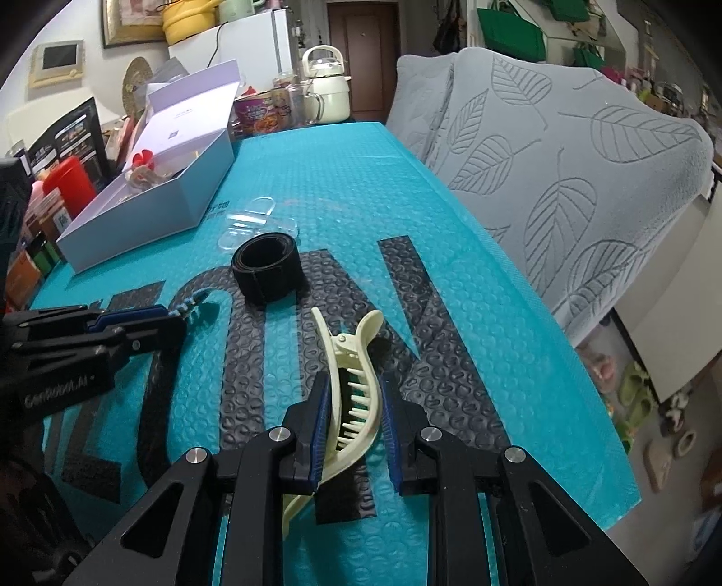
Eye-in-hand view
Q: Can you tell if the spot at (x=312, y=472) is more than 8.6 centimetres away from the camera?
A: no
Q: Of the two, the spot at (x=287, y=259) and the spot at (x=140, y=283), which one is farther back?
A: the spot at (x=140, y=283)
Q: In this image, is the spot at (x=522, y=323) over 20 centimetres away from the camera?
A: no
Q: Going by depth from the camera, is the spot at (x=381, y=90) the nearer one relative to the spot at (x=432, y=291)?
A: no
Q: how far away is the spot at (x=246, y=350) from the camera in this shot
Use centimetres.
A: about 14.6 centimetres
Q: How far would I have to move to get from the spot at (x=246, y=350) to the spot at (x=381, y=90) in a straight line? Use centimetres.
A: about 407.8 centimetres
